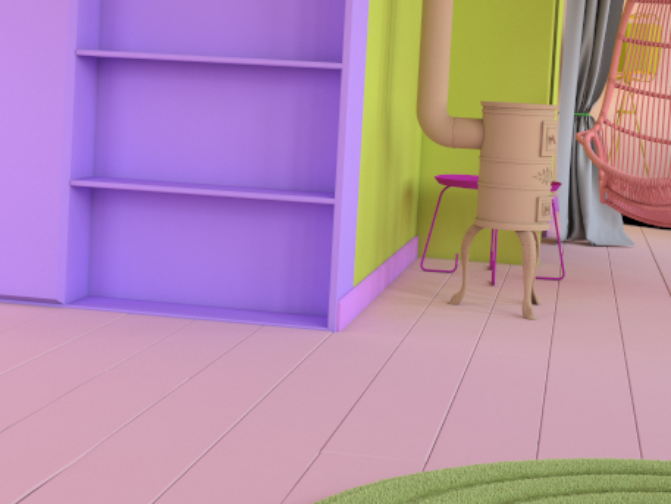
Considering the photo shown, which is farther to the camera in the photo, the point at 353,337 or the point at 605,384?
the point at 353,337

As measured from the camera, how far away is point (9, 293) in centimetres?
477

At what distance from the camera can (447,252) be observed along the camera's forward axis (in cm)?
668

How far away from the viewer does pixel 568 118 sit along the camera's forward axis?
7.66 metres

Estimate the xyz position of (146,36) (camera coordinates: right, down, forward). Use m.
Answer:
(-0.71, -0.81, 4.82)

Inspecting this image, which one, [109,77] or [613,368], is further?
[109,77]

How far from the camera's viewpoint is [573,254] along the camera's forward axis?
714 cm

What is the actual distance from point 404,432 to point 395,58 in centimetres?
255

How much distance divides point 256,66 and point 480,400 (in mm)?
1673

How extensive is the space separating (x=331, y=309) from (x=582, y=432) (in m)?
1.36

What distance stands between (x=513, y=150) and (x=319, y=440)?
215cm

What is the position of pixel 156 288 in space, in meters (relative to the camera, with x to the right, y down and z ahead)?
(-0.67, 0.14, 4.93)

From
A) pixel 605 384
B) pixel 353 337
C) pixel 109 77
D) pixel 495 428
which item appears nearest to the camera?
pixel 495 428

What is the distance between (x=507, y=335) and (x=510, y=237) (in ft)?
6.48

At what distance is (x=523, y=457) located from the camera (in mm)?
3156

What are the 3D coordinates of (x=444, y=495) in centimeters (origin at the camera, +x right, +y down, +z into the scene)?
(22, 49, 266)

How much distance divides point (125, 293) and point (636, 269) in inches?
114

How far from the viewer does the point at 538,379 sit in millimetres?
4008

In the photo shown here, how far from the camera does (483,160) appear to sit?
5.14m

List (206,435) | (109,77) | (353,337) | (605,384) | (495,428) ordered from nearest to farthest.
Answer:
(206,435) → (495,428) → (605,384) → (353,337) → (109,77)

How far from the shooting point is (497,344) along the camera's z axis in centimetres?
452

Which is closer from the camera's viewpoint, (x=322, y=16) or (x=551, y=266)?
(x=322, y=16)

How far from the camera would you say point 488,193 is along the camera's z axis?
512 centimetres
